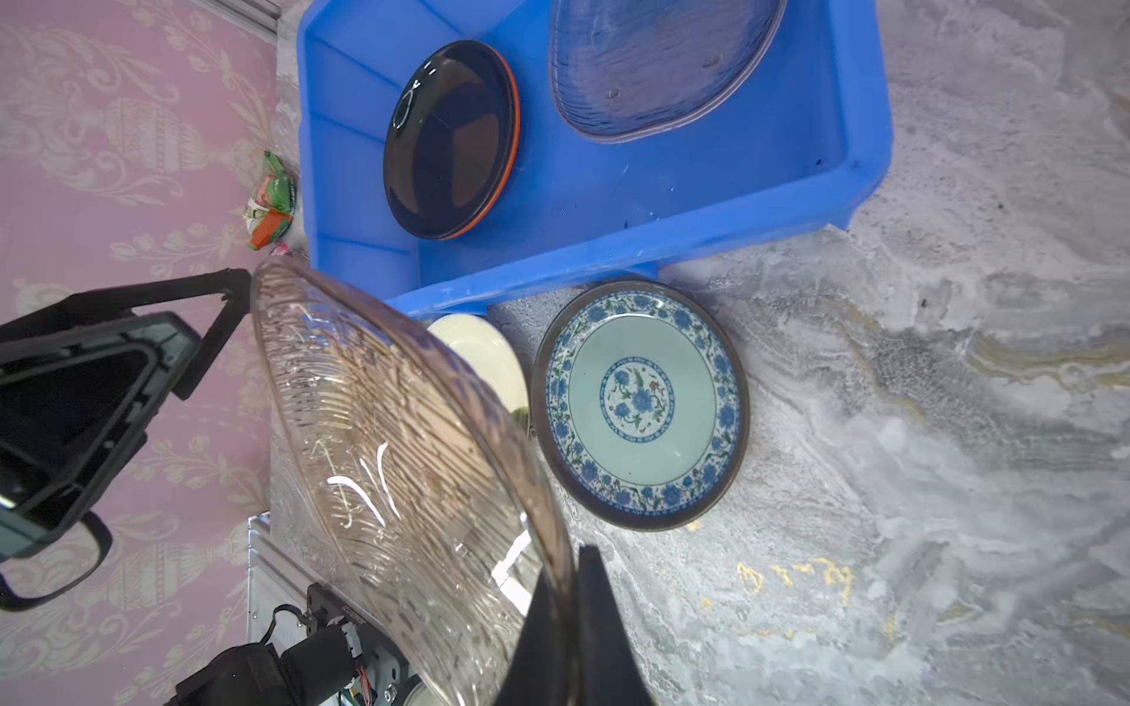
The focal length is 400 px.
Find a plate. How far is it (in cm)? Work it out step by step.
Pixel: (641, 398)
Edge pixels: (532, 405), (748, 405)
Size in pixels = 748 - 532 = 216 px
True size ≈ 15.0 cm
Distance = focal length × true size / size in pixels = 400 × 15.0 / 216 = 27.8 cm
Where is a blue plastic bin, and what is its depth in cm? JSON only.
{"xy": [771, 170], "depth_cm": 22.1}
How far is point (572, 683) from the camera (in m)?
0.062
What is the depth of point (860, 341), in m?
0.204
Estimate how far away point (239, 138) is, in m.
0.595
